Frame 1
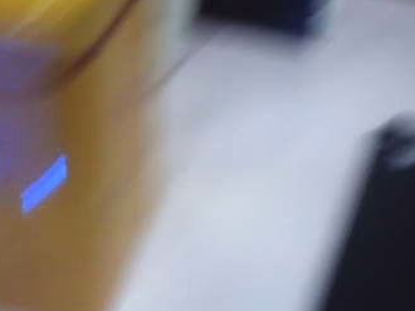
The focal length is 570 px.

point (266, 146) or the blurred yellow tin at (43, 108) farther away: point (266, 146)
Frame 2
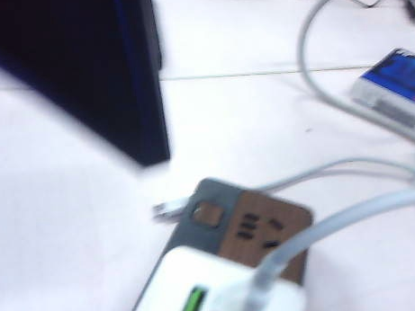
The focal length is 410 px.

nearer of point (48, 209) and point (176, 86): point (48, 209)
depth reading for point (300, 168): 30.7 cm
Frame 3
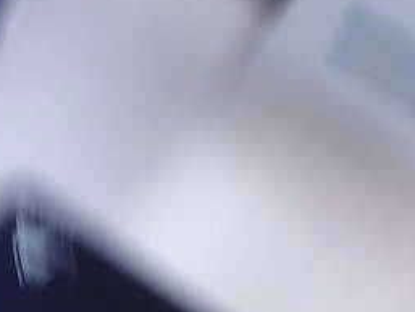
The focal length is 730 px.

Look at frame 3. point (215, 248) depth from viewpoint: 35.6 cm
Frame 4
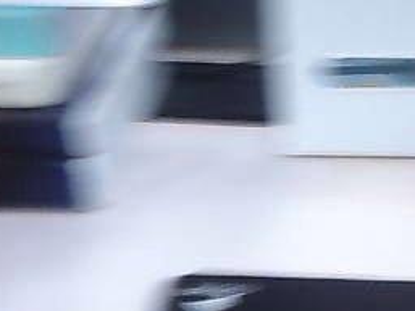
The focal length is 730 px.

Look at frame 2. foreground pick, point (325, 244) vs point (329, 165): point (325, 244)
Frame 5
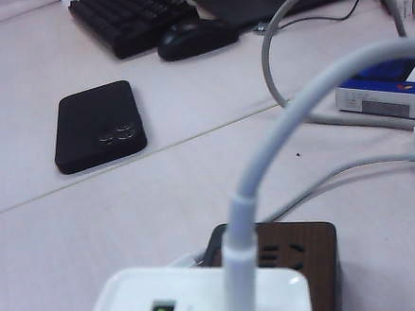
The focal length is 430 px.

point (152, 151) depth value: 41.0 cm
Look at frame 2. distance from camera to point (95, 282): 22.7 cm
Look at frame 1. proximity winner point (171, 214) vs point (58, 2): point (58, 2)
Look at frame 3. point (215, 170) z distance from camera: 37.4 cm
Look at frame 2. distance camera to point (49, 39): 9.0 cm
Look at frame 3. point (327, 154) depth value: 40.2 cm
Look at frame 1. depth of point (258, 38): 39.4 cm
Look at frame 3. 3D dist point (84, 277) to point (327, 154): 15.3 cm
